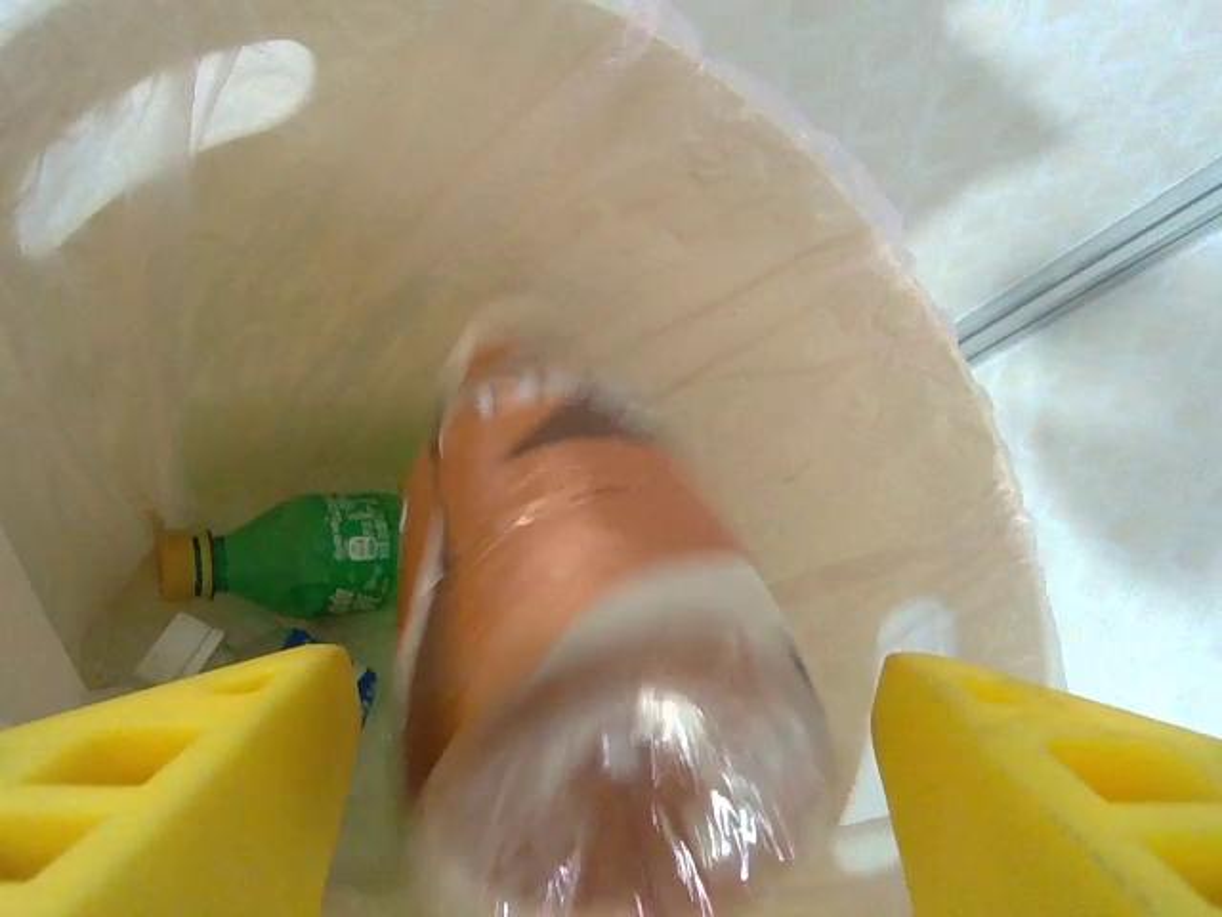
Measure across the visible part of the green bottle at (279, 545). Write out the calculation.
Actual size ≈ 4.9 cm
Opposite edges: (277, 506), (284, 615)
Apparent size = √((284 − 277)² + (615 − 506)²) = 109 px
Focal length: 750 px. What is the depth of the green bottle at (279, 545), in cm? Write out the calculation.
Distance = focal length × actual size / apparent size = 750 × 4.9 / 109 = 33.7 cm
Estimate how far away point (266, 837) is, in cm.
7.3
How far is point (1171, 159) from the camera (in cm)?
53.9
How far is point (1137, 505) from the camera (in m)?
0.586
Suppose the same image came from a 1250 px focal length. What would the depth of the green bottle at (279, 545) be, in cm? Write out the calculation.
Distance = focal length × actual size / apparent size = 1250 × 4.9 / 109 = 56.2 cm
